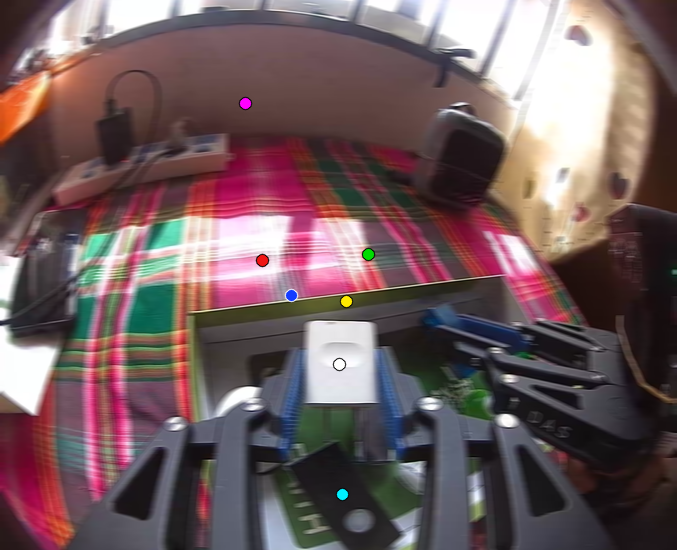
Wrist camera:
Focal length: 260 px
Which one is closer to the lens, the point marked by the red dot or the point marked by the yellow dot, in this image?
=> the point marked by the yellow dot
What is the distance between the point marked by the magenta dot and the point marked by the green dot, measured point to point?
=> 12.4 inches
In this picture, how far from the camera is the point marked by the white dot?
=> 4.2 inches
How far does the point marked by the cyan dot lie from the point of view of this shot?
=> 3.6 inches
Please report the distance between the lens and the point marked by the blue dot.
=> 7.2 inches
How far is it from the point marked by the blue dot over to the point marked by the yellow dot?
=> 1.9 inches
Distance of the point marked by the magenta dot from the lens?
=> 12.3 inches
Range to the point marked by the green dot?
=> 9.1 inches
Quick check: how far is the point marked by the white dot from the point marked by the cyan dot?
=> 2.5 inches
